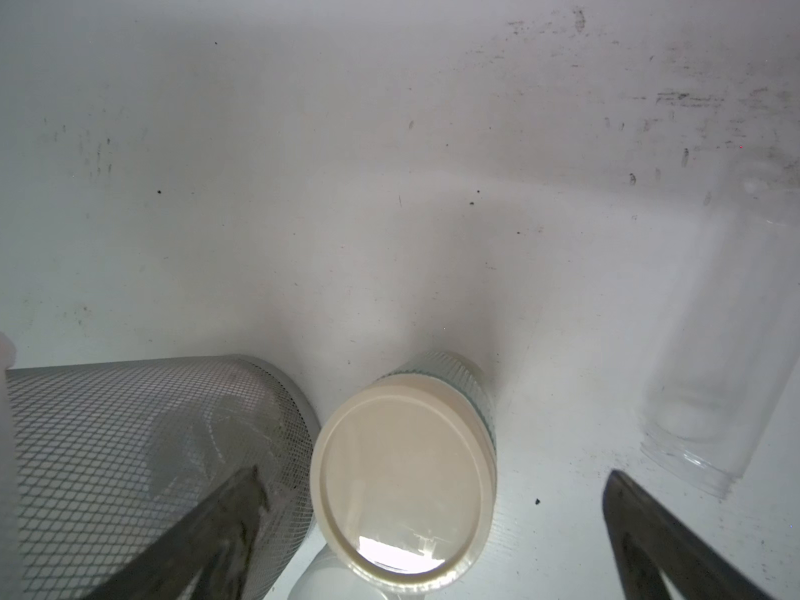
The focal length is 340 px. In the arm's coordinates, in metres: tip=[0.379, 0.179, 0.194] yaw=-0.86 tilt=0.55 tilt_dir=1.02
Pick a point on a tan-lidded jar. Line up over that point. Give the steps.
Tan-lidded jar: pixel (404, 483)
Going straight down, the gripper lands at: (448, 441)
Error right in the picture ≈ -0.018 m
Error up in the picture ≈ -0.018 m
Picture right, in the arm's axes = (cos(yaw), sin(yaw)) = (cos(-0.86), sin(-0.86)) = (0.652, -0.758)
Picture up, in the arm's axes = (-sin(yaw), cos(yaw)) = (0.758, 0.652)
Move = error right × picture right + error up × picture up = -0.018 × (0.652, -0.758) + (-0.018) × (0.758, 0.652) = (-0.025, 0.002) m
New position = tip + move = (0.379, 0.179) + (-0.025, 0.002) = (0.354, 0.181) m
Distance to move = √((-0.025)² + 0.002²) = 0.025 m
Lined up already (within 0.02 m)? 0.025 ≥ 0.02, so no
